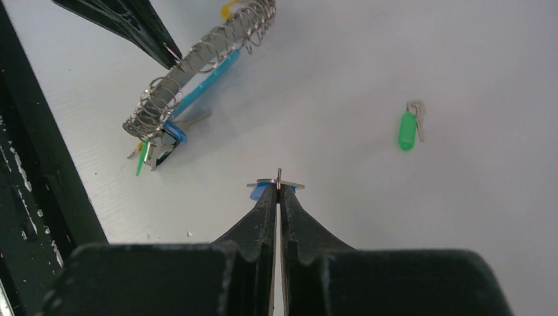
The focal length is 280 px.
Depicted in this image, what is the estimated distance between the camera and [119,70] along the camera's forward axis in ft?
0.995

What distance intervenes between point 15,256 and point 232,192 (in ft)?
0.665

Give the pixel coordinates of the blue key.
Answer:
[263,185]

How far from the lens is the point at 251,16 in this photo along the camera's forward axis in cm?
21.4

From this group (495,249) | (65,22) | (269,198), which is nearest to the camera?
(269,198)

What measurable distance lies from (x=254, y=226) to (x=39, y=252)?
11.06 inches

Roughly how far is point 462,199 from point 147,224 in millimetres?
359

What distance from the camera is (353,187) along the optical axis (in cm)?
32.1

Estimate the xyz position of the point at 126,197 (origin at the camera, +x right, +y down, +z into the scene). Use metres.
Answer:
(-0.155, 0.040, 0.281)

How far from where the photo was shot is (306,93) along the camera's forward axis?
0.334m

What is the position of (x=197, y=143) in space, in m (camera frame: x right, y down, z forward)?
(-0.090, -0.016, 0.302)

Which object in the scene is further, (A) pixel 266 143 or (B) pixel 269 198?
(A) pixel 266 143

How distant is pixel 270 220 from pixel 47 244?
276mm

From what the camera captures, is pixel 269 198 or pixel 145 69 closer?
pixel 269 198

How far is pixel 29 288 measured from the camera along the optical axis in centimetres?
25.3

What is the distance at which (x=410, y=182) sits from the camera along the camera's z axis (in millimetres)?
334

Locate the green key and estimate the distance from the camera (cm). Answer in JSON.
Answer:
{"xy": [407, 130], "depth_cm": 34.0}

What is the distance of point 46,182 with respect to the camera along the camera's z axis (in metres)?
0.282

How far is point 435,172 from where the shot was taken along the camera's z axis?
341 millimetres
